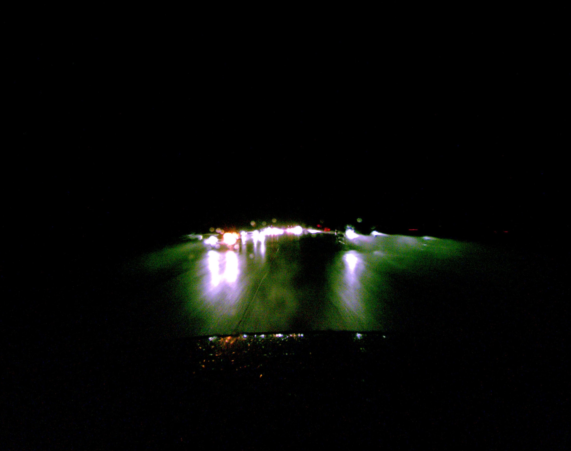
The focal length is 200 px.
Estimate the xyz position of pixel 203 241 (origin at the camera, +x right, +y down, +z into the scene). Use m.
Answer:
(-12.12, 2.33, 30.29)

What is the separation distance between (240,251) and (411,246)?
11509 mm

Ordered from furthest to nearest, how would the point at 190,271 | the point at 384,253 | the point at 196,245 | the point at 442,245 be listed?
the point at 196,245, the point at 384,253, the point at 442,245, the point at 190,271

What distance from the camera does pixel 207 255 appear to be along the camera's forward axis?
13334 millimetres

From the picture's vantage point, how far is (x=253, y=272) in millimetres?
7934

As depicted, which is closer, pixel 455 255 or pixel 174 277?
pixel 174 277

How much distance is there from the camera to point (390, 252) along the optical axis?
40.3 ft

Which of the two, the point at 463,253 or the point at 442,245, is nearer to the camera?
the point at 463,253

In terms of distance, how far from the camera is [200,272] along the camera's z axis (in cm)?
817

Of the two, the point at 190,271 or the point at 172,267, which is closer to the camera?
the point at 190,271

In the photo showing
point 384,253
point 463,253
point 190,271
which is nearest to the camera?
point 190,271

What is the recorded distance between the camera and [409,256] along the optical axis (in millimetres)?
10430

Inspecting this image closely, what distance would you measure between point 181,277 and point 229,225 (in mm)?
65867

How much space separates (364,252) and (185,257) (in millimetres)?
11203

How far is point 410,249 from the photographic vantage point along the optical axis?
12.6m

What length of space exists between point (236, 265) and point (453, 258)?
32.5 ft

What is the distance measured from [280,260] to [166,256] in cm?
843

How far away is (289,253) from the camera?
12986mm

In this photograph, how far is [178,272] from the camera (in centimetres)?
846

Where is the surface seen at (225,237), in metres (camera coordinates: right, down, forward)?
(-5.25, 1.10, 17.94)

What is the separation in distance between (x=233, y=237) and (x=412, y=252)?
13.6 meters

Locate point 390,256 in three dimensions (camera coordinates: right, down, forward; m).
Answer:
(5.46, 1.61, 10.67)

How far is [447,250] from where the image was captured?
9820 millimetres
